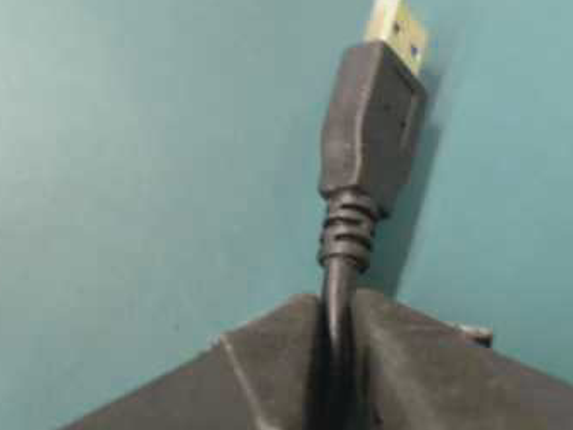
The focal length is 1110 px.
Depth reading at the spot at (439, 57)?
around 191mm
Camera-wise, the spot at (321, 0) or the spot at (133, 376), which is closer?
the spot at (133, 376)
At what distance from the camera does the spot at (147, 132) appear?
around 179mm
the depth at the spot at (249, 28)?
around 191mm
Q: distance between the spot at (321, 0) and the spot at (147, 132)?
around 40mm
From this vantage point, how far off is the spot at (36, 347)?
around 159mm
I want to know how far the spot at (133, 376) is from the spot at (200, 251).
around 22mm
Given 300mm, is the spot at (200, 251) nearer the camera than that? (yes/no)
yes
